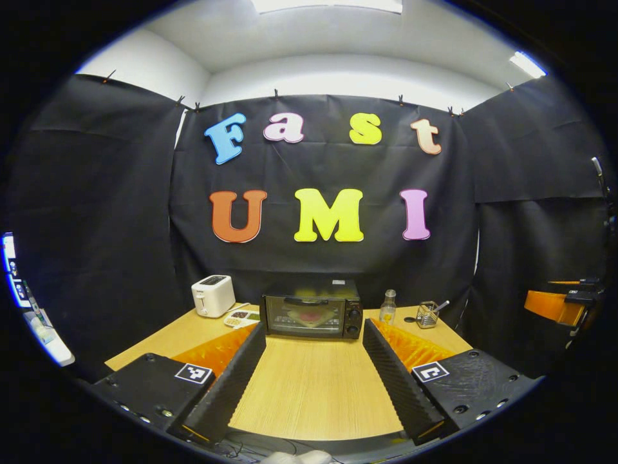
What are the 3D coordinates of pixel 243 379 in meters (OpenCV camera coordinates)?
(-0.038, 0.093, 0.083)

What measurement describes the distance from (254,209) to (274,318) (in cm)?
59.3

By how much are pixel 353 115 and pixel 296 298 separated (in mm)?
1071

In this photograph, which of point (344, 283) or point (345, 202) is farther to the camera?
point (345, 202)

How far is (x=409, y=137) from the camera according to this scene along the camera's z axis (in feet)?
3.052

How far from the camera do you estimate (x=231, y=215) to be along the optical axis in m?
0.987

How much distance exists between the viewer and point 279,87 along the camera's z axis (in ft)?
3.236

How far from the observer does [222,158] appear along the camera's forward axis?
97.8 cm

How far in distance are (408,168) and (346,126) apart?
0.417 metres

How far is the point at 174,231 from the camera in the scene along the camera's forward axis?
0.938 m

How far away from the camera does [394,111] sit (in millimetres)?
938

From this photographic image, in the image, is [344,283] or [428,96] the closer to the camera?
[344,283]

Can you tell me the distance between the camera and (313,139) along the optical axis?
96.8 centimetres

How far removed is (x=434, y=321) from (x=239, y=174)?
1172 millimetres

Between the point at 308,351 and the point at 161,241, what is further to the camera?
the point at 161,241

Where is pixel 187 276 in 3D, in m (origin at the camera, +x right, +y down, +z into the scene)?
(-0.667, 0.273, 0.962)

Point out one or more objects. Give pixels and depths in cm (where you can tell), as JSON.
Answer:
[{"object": "white toaster", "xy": [213, 295], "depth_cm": 70.6}, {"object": "wooden table", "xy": [311, 393]}, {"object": "small glass bottle", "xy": [387, 307]}, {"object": "black electric oven", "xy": [311, 316], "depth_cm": 61.6}, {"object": "spoon", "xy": [443, 305], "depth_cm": 58.8}]

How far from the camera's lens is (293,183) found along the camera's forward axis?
980 millimetres
